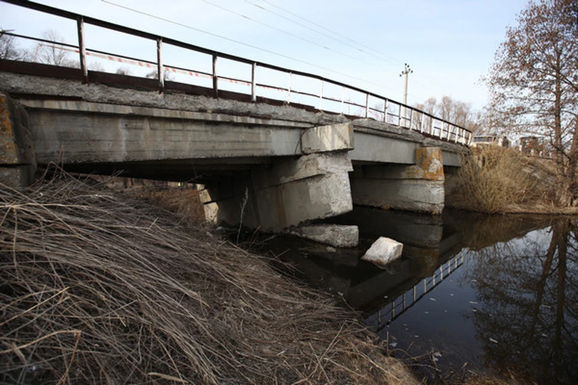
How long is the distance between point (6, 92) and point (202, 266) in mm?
3144

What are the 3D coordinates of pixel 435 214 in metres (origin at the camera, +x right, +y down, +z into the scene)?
(6.22, 0.94, 12.29)

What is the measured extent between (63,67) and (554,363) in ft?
24.0

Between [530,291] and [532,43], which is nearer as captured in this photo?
[530,291]

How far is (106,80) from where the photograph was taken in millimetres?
4363

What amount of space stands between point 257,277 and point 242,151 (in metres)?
3.09

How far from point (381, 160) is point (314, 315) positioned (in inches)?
319

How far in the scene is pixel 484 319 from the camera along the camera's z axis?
177 inches

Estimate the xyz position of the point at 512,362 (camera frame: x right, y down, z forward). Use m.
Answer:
(2.63, 2.00, 3.40)

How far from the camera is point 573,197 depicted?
13305mm

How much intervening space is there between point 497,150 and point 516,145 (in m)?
1.98

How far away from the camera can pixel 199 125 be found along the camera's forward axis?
5547 millimetres

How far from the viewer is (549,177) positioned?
46.9ft

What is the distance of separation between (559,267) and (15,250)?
9.68 meters

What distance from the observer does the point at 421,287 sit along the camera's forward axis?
224 inches

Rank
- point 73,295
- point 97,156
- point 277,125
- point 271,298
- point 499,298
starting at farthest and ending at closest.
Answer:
point 277,125, point 499,298, point 97,156, point 271,298, point 73,295

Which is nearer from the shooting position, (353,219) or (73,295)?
(73,295)

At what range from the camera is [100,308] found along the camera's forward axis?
7.14ft

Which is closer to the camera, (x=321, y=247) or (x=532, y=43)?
(x=321, y=247)

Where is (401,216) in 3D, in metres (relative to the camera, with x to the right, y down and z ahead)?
(4.80, 1.04, 12.27)

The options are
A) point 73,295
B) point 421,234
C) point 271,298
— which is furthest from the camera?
point 421,234

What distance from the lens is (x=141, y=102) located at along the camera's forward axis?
15.3 ft

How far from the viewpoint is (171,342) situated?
2.28 metres
